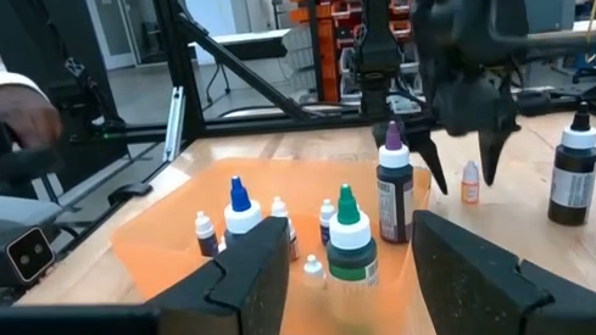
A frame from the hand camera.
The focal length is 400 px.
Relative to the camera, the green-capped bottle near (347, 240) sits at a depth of 10.2 inches.
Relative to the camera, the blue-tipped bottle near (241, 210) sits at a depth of 11.9 inches.
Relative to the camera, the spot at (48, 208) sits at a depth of 19.0 inches.
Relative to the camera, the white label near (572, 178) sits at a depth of 14.3 inches.
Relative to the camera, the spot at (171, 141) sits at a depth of 28.0 inches.
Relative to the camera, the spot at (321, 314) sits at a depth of 10.8 inches.
